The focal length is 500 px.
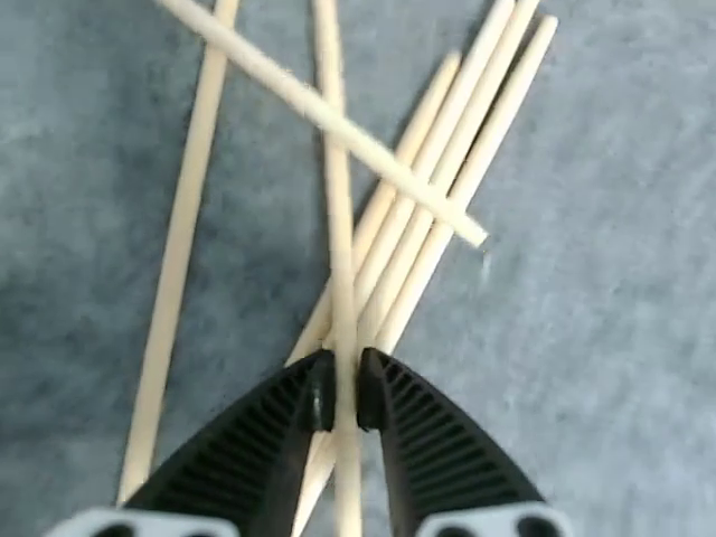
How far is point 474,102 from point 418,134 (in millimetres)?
19

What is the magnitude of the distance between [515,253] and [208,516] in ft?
0.355

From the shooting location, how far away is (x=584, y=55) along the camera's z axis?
15.4 cm

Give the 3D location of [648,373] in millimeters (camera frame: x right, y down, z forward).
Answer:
(83, 31, 152)

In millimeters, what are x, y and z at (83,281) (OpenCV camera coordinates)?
(-80, 3, 139)

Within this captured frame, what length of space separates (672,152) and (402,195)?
84mm

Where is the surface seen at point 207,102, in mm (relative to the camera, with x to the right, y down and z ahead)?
(-46, -47, 142)

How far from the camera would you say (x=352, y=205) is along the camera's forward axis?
0.490ft

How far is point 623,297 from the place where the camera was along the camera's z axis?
15.2cm

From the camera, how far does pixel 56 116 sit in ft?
0.461

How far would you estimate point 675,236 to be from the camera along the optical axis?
0.505ft

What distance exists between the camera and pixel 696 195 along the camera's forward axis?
15.5cm

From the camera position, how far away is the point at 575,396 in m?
0.150

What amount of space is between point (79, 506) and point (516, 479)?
0.391 ft

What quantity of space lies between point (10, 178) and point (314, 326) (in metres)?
0.093

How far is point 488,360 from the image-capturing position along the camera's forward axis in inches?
5.86

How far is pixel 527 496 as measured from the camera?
0.269 feet

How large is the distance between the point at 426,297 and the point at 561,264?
0.042 metres
